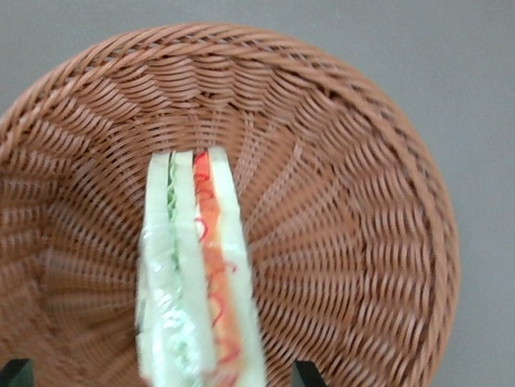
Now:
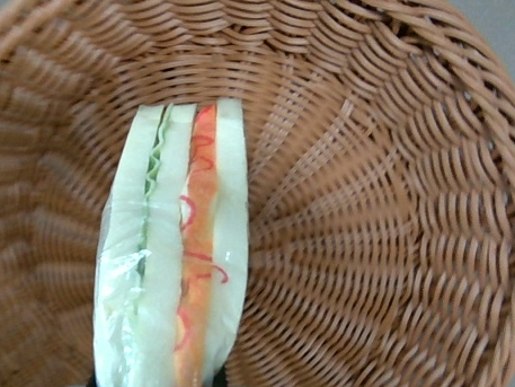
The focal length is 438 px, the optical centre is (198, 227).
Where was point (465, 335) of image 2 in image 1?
[407, 321]
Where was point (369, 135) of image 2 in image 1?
[316, 171]
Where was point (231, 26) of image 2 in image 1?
[202, 93]
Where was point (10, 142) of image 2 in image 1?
[26, 196]
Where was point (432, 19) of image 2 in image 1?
[352, 86]
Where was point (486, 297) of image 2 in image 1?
[417, 289]
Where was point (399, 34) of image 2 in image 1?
[330, 96]
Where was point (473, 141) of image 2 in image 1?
[393, 170]
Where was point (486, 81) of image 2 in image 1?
[395, 128]
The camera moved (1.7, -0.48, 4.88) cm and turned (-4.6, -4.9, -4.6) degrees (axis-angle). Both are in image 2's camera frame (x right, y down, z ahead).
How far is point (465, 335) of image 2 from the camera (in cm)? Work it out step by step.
Match in image 1: (407, 321)
Lens distortion: small
With the camera's turn undone = (407, 321) rotated by (4.6, 4.9, 4.6) degrees = (444, 307)
Parallax in y = 307 - 335 = -28 px
Pixels from centre = 307 - 227 = 80 px
Depth = (focal length · move down - pixels from centre · move ahead) / parallax = (438 · (-0.48) - 80 · 4.88) / (-28) = (-210.24 - 390.4) / (-28) = -600.64 / (-28) = 21.5 cm
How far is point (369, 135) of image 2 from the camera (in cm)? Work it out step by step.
Match in image 1: (316, 171)
Lens distortion: small
With the camera's turn undone = (316, 171) rotated by (4.6, 4.9, 4.6) degrees = (365, 144)
Parallax in y = 144 - 135 = 9 px, too small to triangulate
Estimated depth ≈ 22.3 cm
